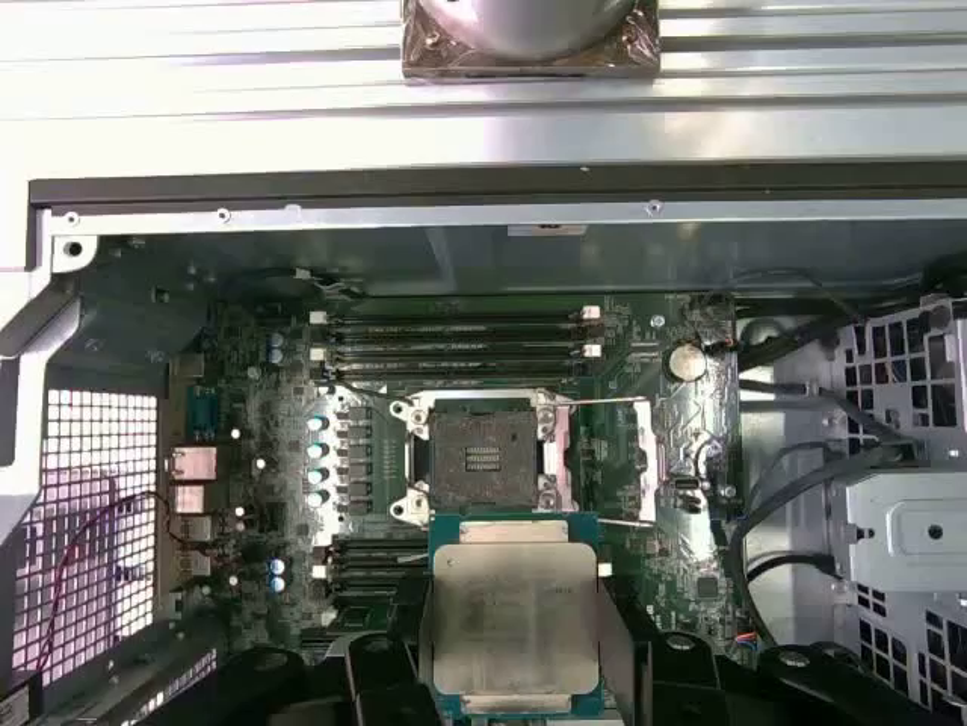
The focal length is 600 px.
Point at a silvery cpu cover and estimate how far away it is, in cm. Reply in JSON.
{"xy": [455, 38], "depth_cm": 36.4}
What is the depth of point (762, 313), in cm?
35.0
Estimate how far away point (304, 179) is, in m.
0.192
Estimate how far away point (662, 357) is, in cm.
33.4
